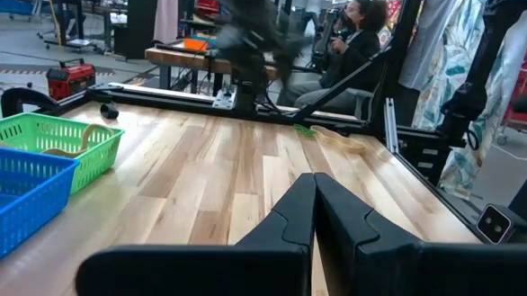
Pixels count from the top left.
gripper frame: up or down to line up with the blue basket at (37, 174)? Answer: down
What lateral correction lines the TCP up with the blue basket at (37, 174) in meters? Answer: left: 0.301
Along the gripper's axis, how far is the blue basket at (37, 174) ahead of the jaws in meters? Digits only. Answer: 0.199
